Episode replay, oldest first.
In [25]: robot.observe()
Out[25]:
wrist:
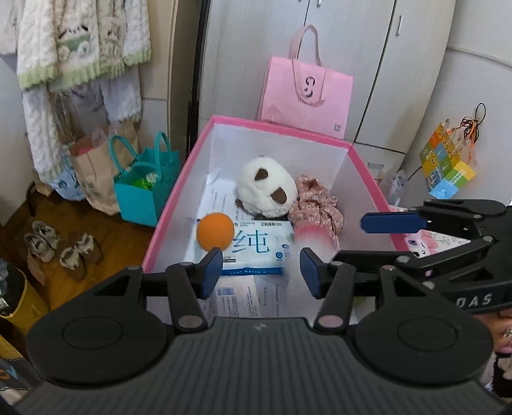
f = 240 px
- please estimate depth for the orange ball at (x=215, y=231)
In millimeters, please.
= 236
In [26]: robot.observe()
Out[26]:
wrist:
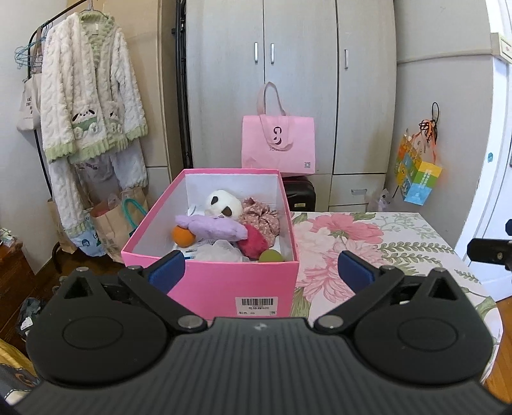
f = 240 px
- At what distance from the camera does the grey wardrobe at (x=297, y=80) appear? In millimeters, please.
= 989
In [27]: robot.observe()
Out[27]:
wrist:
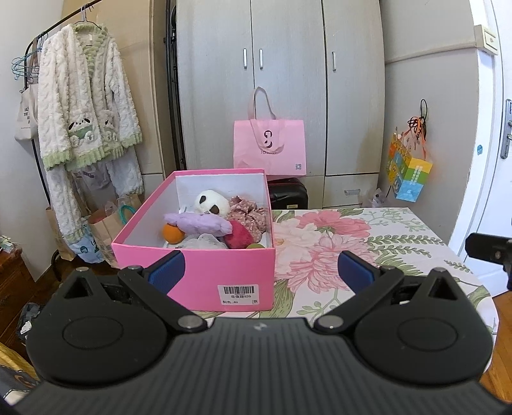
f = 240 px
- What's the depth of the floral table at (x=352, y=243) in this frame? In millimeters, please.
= 438
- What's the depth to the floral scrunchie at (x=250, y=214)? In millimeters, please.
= 473
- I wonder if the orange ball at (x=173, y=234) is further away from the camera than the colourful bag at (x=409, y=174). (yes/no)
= no
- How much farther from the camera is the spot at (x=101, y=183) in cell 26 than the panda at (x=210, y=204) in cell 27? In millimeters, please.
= 790
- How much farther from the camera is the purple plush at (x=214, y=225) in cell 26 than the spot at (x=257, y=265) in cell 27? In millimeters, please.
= 93
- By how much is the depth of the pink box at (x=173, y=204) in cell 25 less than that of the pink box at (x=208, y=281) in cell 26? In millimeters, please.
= 65
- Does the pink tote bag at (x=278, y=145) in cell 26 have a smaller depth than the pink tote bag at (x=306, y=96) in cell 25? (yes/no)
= no
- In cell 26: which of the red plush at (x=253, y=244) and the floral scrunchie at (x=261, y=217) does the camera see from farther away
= floral scrunchie
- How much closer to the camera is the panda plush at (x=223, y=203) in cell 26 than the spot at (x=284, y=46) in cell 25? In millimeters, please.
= 310
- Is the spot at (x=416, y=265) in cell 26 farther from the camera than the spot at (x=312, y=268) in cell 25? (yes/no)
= yes
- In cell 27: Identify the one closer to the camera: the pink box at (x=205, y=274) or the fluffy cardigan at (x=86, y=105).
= pink box
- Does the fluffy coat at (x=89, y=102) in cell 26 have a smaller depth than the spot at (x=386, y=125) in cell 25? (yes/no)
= yes
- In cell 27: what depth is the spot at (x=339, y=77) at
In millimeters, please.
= 1023
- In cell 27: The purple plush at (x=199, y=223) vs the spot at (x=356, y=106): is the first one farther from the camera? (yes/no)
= no
